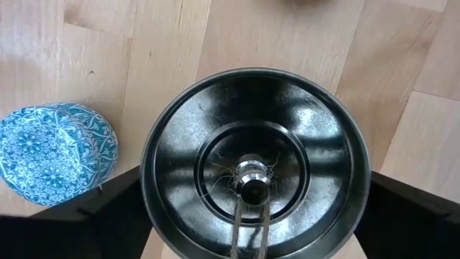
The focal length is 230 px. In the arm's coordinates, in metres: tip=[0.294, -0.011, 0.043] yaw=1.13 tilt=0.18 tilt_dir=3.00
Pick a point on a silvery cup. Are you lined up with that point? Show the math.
Silvery cup: at (255, 164)
Spot straight below the gripper: (251, 168)
Gap right in the picture ≈ 0.000 m
Gap up in the picture ≈ 0.012 m
Picture right, in the arm's axes = (cos(yaw), sin(yaw)) = (cos(1.13), sin(1.13)) = (0.427, 0.904)
Picture up, in the arm's axes = (-sin(yaw), cos(yaw)) = (-0.904, 0.427)
Move = gap right × picture right + gap up × picture up = 0.000 × (0.427, 0.904) + 0.012 × (-0.904, 0.427) = (-0.011, 0.005) m
Target = tip + move = (0.294, -0.011) + (-0.011, 0.005) = (0.283, -0.006) m
Length of the move = √((-0.011)² + 0.005²) = 0.012 m
Lined up (within 0.02 m)? 0.012 < 0.02, so yes
